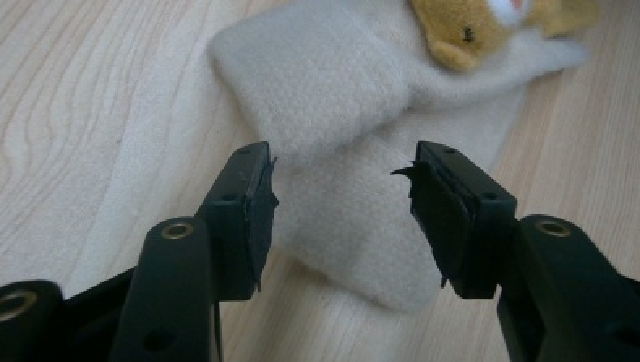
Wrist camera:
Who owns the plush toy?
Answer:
Can't tell from the photo.
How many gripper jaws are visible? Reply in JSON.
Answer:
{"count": 2}
Compute the depth of the spot at pixel column 115, row 189 in camera coordinates. Answer in cm. Digits only.
Answer:
12.9
The spot at pixel column 81, row 155 or the spot at pixel column 637, row 104: which one is nearer the camera?
Answer:
spot at pixel column 81, row 155
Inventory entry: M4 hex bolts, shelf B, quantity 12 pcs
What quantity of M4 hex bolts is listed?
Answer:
The entry lists 12 pcs of M4 hex bolts.
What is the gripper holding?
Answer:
The gripper isn't holding anything.
In this picture, how far from the camera is the worktop near column 75, row 88? Answer in cm. Digits only.
Answer:
13.4
